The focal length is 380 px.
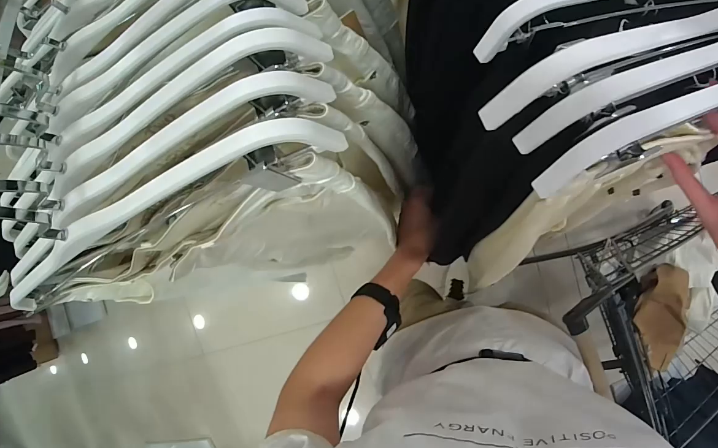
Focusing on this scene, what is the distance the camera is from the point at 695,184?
213mm

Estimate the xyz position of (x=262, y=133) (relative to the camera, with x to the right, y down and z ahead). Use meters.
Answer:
(-0.050, -0.046, 0.185)

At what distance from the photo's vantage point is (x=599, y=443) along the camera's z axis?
0.675 feet

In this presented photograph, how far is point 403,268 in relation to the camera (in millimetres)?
542

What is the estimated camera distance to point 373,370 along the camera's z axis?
0.56 metres

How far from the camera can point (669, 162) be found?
227mm

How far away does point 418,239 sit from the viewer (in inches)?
22.87

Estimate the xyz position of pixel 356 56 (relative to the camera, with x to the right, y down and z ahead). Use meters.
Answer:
(-0.006, -0.141, 0.298)

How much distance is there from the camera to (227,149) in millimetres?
185

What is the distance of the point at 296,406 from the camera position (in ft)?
1.24

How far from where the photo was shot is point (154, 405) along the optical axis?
2.04m

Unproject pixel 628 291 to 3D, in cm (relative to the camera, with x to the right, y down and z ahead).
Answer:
(68.4, 16.2, 77.5)
